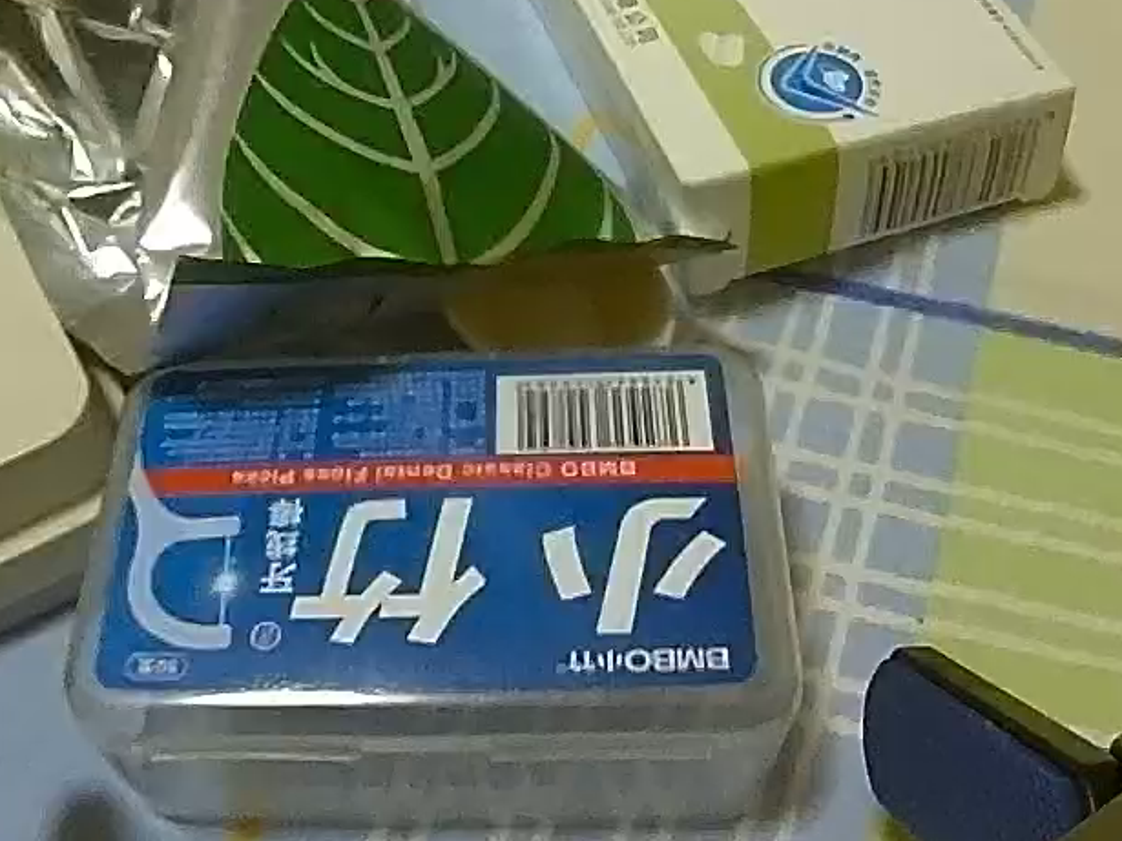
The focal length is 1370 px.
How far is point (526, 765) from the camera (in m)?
0.152
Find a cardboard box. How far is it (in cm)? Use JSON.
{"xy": [796, 59], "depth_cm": 21.0}
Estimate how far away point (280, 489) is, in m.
0.164
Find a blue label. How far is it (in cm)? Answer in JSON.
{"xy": [442, 529], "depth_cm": 15.8}
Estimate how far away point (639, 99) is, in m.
0.208
